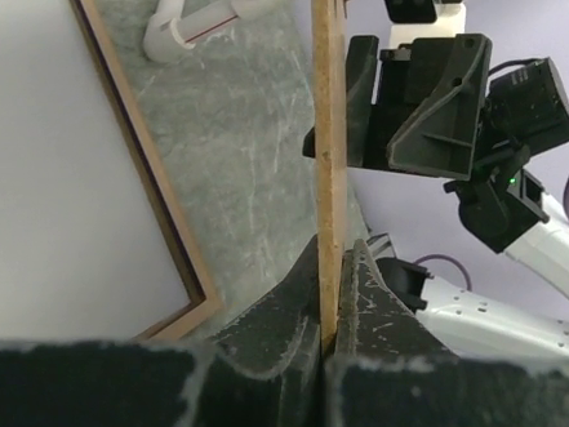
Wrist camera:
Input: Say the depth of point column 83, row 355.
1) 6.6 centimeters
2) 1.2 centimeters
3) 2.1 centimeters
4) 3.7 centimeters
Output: 4
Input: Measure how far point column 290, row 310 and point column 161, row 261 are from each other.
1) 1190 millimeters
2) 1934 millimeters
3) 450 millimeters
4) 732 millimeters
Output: 3
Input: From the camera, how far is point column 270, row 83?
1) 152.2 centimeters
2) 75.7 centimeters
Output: 2
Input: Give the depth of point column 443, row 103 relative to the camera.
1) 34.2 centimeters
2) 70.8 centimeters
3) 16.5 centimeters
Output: 1
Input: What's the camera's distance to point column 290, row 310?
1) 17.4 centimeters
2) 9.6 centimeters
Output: 2
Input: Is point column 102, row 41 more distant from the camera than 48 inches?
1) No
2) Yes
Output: 1
